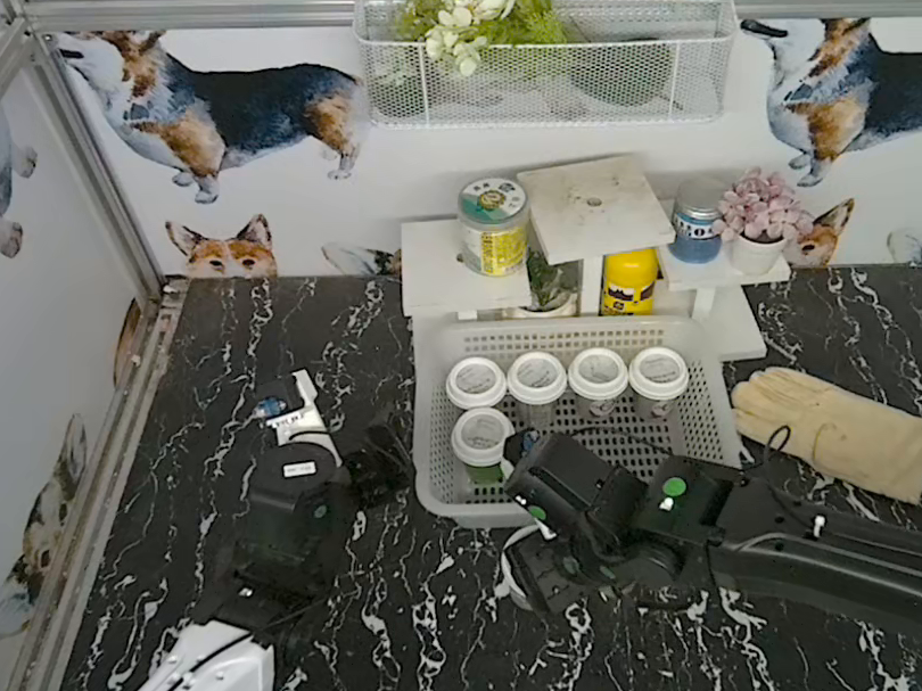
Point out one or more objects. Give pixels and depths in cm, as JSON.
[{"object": "white plastic perforated basket", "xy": [704, 429], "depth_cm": 98.7}, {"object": "yellow jar on shelf", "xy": [630, 281], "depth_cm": 109.9}, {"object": "beige work glove", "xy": [815, 416], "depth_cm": 107.7}, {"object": "small green plant under shelf", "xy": [550, 284], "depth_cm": 112.4}]
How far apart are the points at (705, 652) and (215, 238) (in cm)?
86.1
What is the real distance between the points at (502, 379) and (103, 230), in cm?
59.2
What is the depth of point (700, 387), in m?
1.011
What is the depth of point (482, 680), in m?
0.872
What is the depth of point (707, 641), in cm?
89.9
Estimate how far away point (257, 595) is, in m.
0.622
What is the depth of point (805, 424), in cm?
106.3
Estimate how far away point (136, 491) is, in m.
1.020
